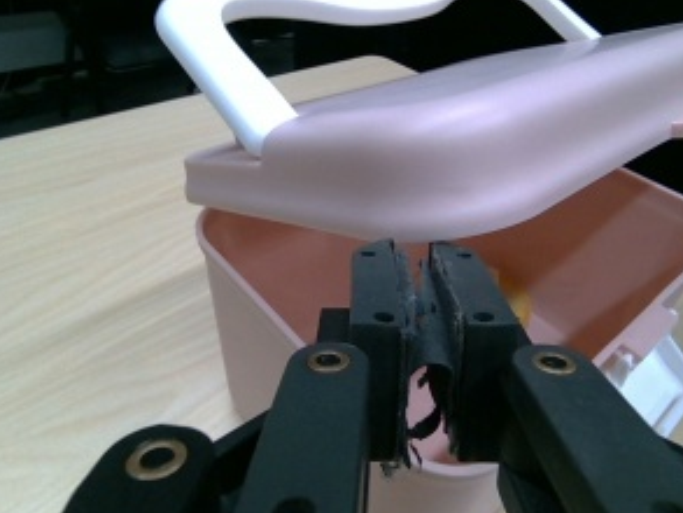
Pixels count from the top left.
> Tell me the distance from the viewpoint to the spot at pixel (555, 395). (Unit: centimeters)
Close to 6.3 cm.
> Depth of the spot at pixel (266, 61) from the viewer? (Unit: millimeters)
It's 2379 mm away.
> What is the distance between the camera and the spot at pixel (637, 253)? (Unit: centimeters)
Roughly 27.8 cm.
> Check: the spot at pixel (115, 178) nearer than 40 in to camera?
Yes
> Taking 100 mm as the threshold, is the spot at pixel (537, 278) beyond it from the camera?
Yes
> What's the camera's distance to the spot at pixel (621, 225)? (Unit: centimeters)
Its depth is about 28.0 cm.
